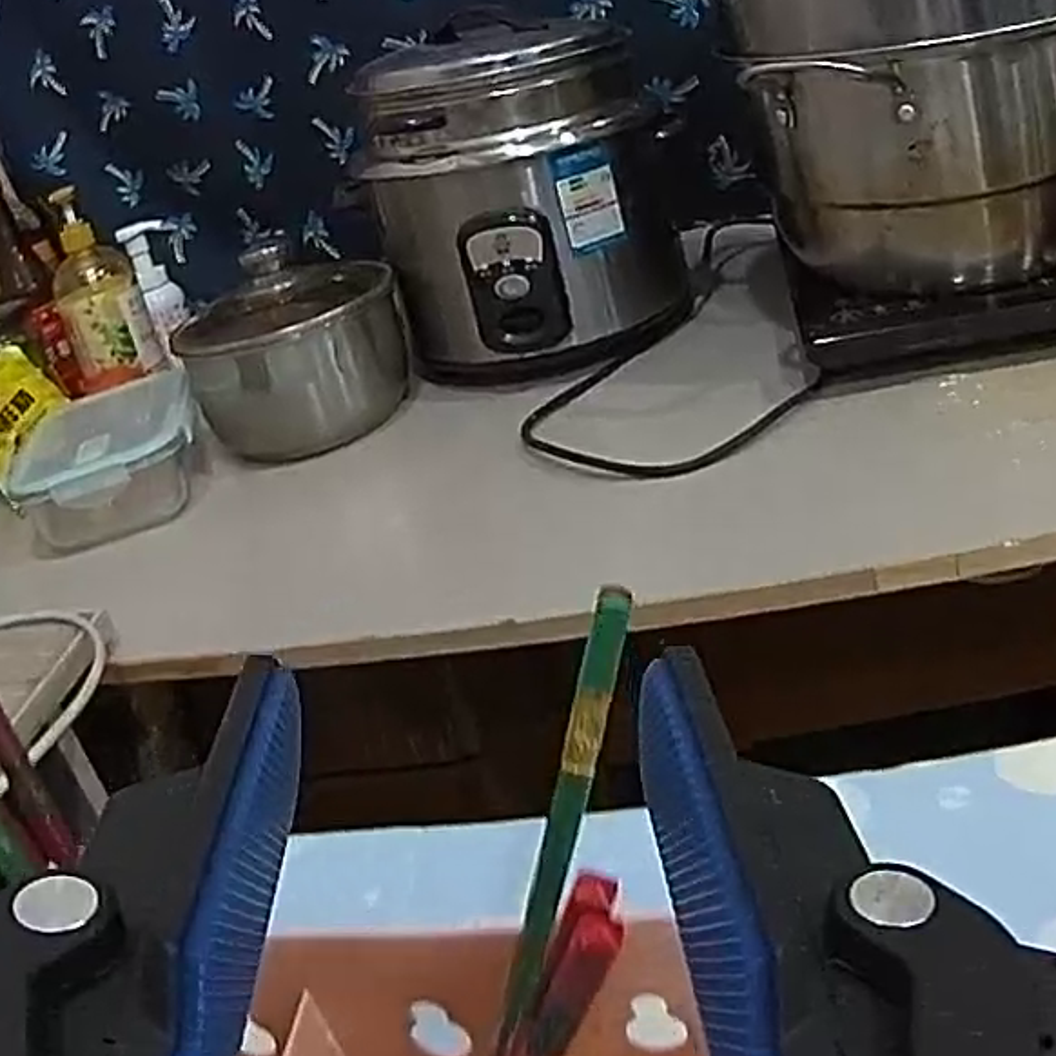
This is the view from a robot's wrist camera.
For a two-finger grasp, how wide is the small pot near (294,360) in centimetres?
=> 17.6 centimeters
Distance of the rice cooker from the lens in centimetres?
=> 81.1 centimeters
Estimate the distance from the camera to the small pot near (294,360). (in centimetres)
=> 84.4 centimeters
